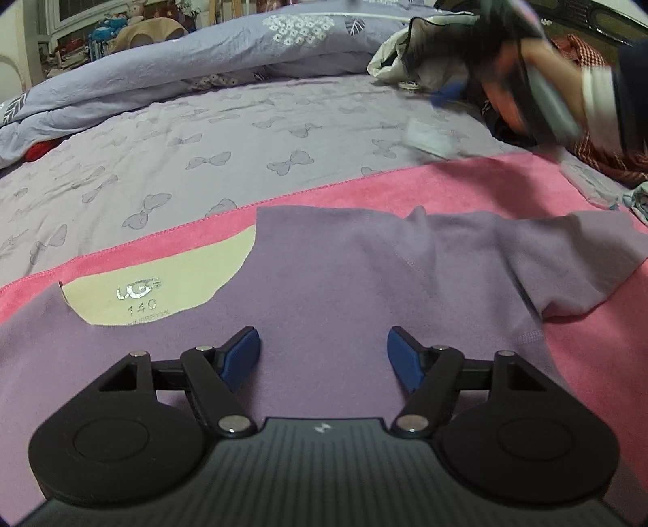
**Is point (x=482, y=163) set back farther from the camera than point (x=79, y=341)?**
Yep.

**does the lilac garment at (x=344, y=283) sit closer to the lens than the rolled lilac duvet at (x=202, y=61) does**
Yep.

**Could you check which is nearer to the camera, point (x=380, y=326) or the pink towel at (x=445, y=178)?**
point (x=380, y=326)

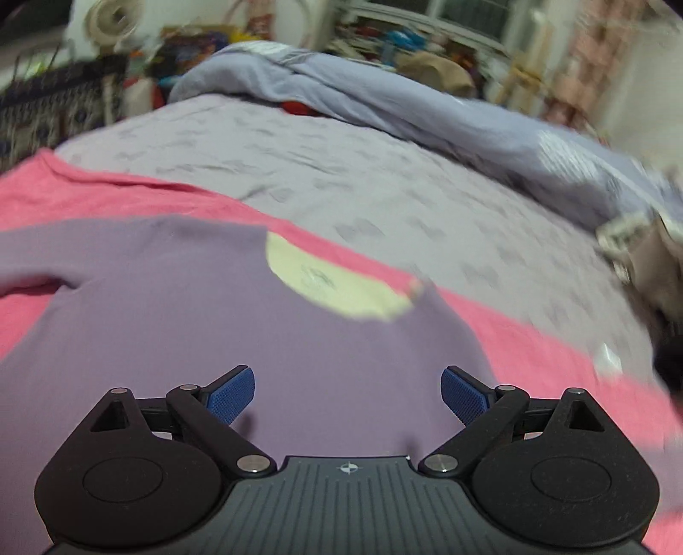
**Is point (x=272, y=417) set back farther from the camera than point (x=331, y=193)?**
Nope.

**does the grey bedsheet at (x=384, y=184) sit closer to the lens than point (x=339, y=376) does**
Nope.

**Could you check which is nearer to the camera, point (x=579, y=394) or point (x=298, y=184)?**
point (x=579, y=394)

